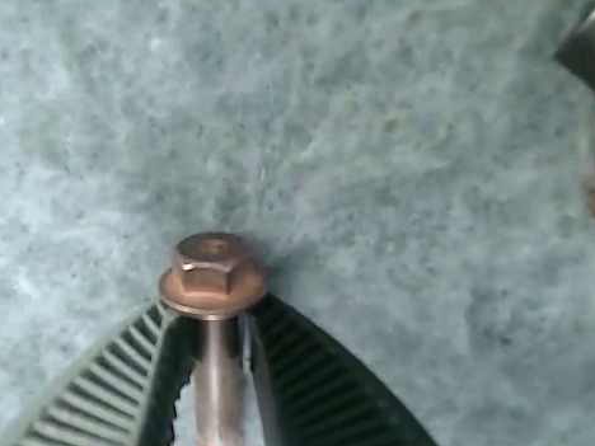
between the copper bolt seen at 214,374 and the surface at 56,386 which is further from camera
The copper bolt seen at 214,374.
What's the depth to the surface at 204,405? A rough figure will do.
0.12 m.
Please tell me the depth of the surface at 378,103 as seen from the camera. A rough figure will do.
0.12 m.
